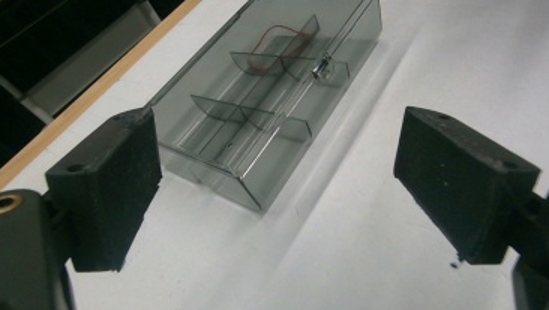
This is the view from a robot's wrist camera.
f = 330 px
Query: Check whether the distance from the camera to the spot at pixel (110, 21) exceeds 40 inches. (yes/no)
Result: Yes.
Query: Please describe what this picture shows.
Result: Two black gripper fingers are positioned above a white surface on which a transparent, divided plastic box holding a thin red loop rests.
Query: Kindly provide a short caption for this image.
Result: Clear compartment box before a robotic gripper
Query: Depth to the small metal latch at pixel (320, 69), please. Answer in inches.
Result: 8.1
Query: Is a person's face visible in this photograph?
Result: No, no person's face is visible in the photograph.
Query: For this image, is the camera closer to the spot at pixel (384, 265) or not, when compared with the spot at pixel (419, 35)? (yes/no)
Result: Yes.
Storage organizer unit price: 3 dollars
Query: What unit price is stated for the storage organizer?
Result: The stated unit price is 3 dollars.
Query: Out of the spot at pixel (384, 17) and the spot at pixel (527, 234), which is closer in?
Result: spot at pixel (527, 234)
